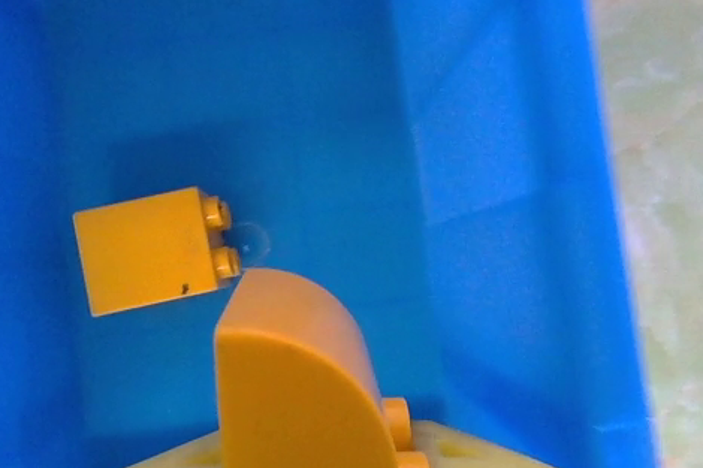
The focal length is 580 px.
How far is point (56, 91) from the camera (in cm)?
20.9
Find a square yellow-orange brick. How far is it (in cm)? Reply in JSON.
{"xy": [151, 248], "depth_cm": 17.4}
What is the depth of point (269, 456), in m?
0.063
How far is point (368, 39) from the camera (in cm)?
21.1
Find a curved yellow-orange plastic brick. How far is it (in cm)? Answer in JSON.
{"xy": [292, 420], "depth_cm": 6.2}
